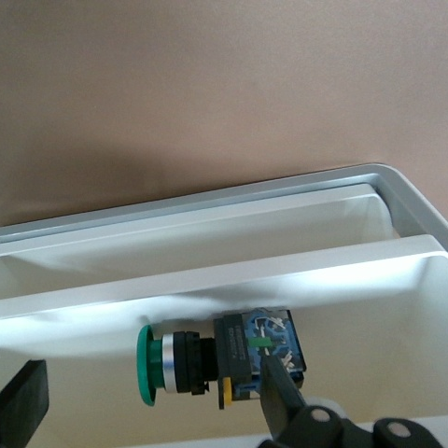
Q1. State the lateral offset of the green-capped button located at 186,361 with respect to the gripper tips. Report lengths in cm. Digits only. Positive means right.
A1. 1.3

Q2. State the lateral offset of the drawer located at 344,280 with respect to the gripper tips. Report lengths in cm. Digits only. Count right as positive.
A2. 8.5

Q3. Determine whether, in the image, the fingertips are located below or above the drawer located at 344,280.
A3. below

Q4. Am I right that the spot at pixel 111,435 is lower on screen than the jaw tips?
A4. yes

